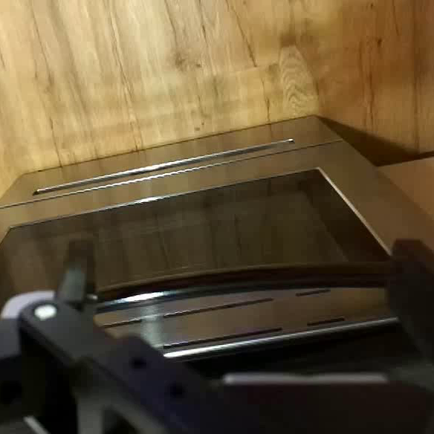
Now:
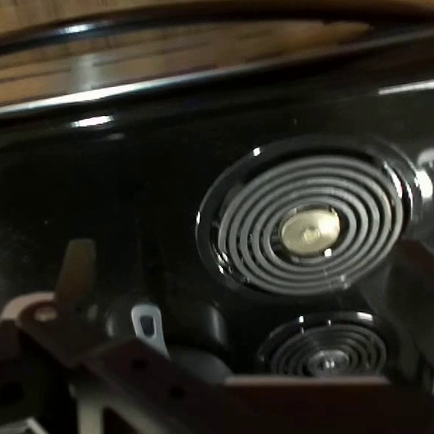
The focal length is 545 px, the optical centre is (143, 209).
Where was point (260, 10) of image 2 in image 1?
[317, 277]
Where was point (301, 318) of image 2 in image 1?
out of view
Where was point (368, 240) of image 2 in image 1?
out of view
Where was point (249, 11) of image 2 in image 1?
[306, 278]
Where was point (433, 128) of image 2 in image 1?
out of view
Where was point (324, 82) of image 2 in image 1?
[385, 353]
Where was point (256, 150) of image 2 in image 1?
hidden
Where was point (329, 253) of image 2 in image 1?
out of view
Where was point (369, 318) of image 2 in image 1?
out of view
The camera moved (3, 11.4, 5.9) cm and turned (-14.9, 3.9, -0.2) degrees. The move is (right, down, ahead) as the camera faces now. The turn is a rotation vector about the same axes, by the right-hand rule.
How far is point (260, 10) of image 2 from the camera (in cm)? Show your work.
Match in image 1: (317, 277)
Lens distortion: small
Without the rotation = (317, 277) rotated by (14.9, -3.9, 0.2) degrees = (277, 135)
Shift in y = 135 - 10 = 125 px
Pixels from centre = 135 - 209 = -74 px
Depth = (focal length · move down - pixels from centre · move ahead) / shift = (545 · 11.4 - (-74) · 5.9) / 125 = (6213 - (-436.6)) / 125 = 6649.6 / 125 = 53.2 cm
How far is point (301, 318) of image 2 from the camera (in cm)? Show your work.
Match in image 1: out of view, so can't triangulate
Depth by eye ≈ 66.7 cm
